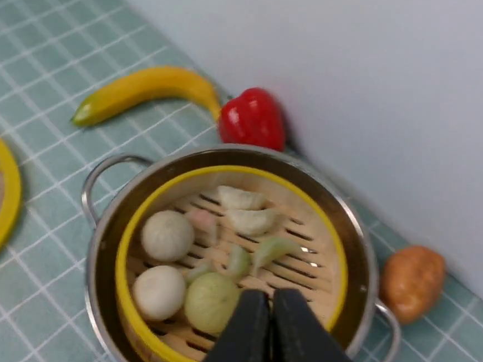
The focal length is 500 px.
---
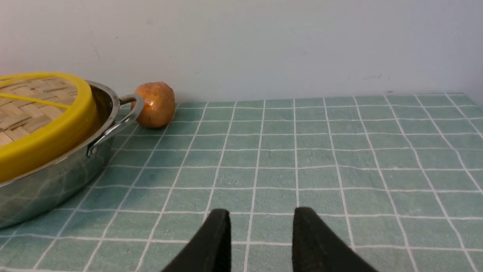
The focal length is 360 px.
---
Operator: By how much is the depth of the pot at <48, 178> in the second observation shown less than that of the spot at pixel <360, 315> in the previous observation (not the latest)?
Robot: 11.4 centimeters
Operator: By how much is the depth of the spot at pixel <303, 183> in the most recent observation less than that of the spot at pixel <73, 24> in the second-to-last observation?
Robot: 30.9 centimeters
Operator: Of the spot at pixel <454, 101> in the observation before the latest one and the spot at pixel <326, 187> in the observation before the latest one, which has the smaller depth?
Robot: the spot at pixel <454, 101> in the observation before the latest one
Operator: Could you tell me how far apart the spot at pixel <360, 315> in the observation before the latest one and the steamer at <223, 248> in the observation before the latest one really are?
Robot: 14.6 centimeters
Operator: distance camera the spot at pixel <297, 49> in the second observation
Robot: 52.9 centimeters
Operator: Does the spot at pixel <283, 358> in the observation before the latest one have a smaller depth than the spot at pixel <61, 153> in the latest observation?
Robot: yes
